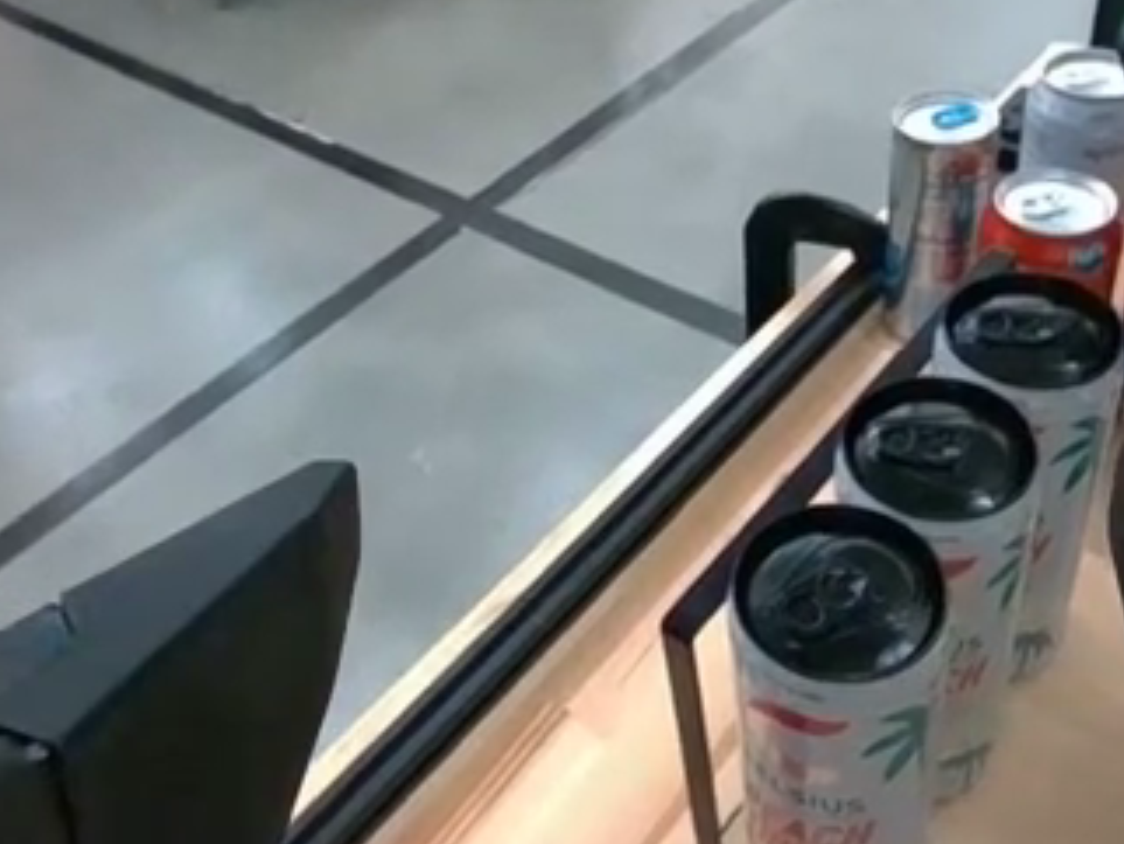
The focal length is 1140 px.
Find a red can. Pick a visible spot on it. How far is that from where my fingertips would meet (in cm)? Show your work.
Where the fingertips would meet: at (711, 515), depth ≈ 11.0 cm
Red can: at (1055, 222), depth ≈ 51.4 cm
Ahead = object depth − fingertip depth = 51.4 − 11.0 = 40.4 cm
Right of the fingertips ≈ 19.4 cm
Down from the fingertips ≈ -6.2 cm
Total distance = √(ahead² + right² + down²) = √(40.4² + 19.4² + (-6.2)²) = 45.2 cm
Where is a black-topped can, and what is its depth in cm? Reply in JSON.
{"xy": [1031, 327], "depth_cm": 35.8}
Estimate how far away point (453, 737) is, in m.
0.49
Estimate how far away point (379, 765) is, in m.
0.47
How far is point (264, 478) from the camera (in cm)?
182.9
